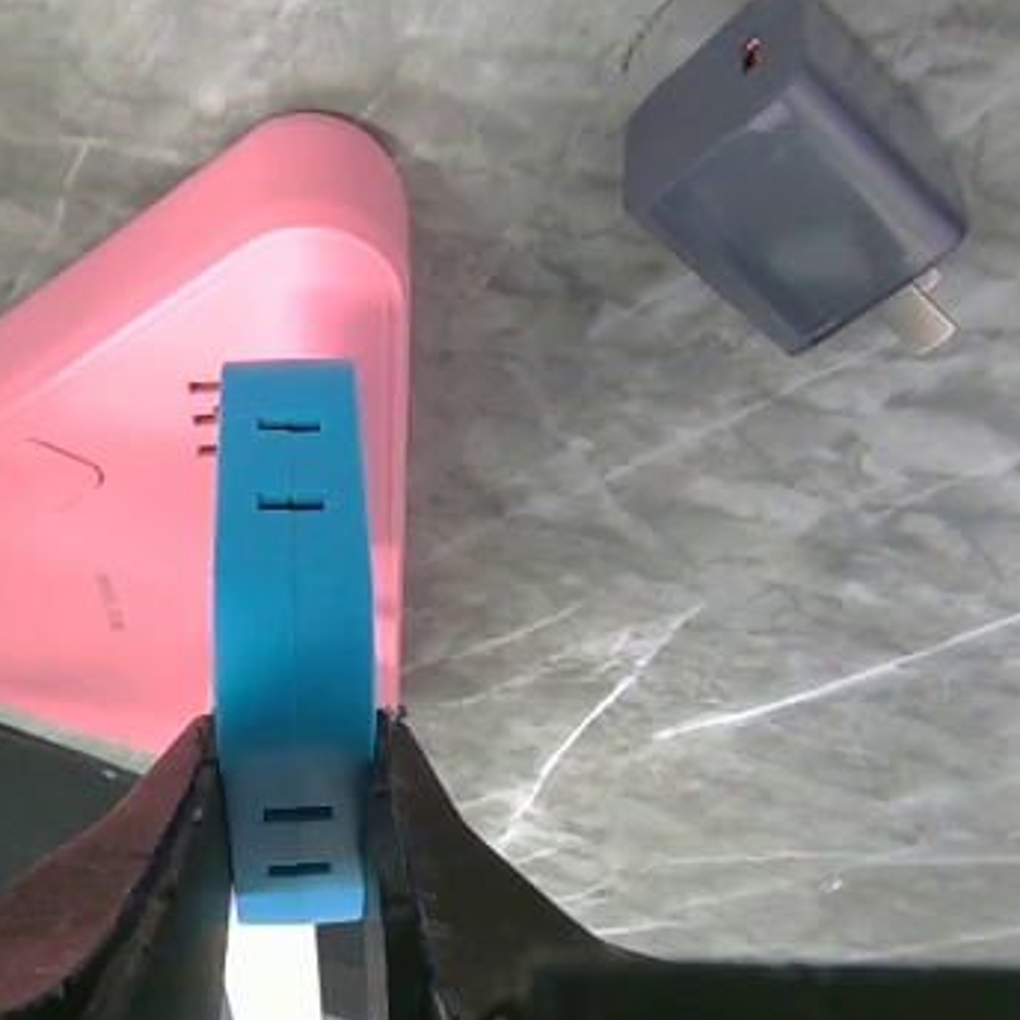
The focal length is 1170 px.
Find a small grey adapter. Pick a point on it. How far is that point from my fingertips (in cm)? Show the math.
Where the fingertips would meet: at (300, 747), depth ≈ 14.9 cm
Small grey adapter: at (784, 164), depth ≈ 14.0 cm
Ahead = object depth − fingertip depth = 14.0 − 14.9 = -0.9 cm
Right of the fingertips ≈ 5.9 cm
Down from the fingertips ≈ -7.1 cm
Distance = √(ahead² + right² + down²) = √((-0.9)² + 5.9² + (-7.1)²) = 9.3 cm
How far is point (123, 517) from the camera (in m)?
0.191
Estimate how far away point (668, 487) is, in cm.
22.0
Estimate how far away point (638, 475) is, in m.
0.219
